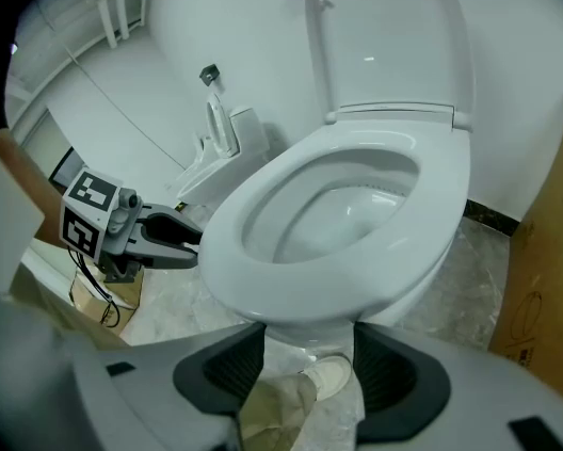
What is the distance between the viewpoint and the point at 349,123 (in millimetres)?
380

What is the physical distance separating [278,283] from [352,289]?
2.03 inches

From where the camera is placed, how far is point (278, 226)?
25.8cm

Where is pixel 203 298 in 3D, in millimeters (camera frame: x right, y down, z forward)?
(-475, 414, 863)

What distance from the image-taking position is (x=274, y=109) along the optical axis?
101.3 cm

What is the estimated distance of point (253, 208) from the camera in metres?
0.212

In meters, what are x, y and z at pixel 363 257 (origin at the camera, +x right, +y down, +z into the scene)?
(0.056, 0.021, 0.099)

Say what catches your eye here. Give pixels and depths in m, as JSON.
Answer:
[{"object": "seat", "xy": [432, 218], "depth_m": 0.095}]

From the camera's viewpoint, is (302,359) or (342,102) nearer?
(342,102)

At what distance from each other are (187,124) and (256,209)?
2.600m

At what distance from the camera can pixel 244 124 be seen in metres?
0.970

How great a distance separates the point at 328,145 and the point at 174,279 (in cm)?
139.2

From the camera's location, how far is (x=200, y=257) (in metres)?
0.163

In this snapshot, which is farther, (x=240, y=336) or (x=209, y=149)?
(x=209, y=149)

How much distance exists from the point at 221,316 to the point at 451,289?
0.996m

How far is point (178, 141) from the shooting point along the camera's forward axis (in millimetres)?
2016

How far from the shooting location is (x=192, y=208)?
209.7 centimetres

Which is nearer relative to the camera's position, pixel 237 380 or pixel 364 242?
pixel 237 380
